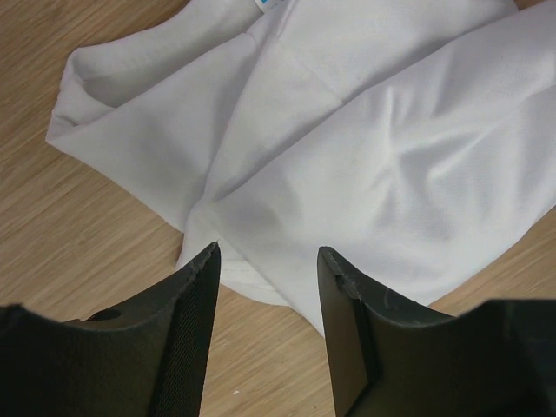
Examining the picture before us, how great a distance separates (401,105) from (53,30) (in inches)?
6.02

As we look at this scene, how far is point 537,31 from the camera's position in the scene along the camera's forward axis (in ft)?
0.461

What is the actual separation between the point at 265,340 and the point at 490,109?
0.194 m

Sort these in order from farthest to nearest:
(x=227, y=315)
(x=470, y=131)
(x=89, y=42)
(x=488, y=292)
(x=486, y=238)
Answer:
1. (x=488, y=292)
2. (x=227, y=315)
3. (x=486, y=238)
4. (x=470, y=131)
5. (x=89, y=42)

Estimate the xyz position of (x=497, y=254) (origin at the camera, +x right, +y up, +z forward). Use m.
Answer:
(0.128, -0.026, 0.197)

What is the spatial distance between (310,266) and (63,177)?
0.130 m

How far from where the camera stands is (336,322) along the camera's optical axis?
0.347ft

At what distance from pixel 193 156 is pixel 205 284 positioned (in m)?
0.070

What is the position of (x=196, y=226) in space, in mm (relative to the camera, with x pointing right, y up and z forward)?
(-42, -8, 174)

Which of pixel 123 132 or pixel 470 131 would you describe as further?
pixel 470 131

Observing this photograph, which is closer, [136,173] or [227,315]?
[136,173]

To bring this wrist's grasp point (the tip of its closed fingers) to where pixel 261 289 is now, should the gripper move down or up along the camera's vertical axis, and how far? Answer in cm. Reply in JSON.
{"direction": "down", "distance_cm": 3.0}

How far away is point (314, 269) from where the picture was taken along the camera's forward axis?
0.185 meters

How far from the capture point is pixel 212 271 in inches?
4.95

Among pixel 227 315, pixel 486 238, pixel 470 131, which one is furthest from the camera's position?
pixel 227 315

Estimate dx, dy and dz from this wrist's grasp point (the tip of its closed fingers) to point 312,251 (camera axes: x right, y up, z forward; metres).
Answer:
(0.021, -0.004, 0.032)

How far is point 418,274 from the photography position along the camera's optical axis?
0.639ft

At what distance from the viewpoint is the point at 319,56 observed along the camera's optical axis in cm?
15.3

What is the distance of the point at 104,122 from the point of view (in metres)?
0.138

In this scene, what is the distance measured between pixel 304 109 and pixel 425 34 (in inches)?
2.74

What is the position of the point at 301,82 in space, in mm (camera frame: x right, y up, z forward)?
(10, 58, 156)

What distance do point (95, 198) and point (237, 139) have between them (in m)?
0.079

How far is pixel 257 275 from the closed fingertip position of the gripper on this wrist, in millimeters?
55

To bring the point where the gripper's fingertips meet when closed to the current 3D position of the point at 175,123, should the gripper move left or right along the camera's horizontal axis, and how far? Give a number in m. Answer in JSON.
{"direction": "left", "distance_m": 0.042}

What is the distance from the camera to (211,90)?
14.9cm

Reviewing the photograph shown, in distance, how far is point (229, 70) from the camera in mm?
147

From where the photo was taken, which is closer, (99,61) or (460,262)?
(99,61)
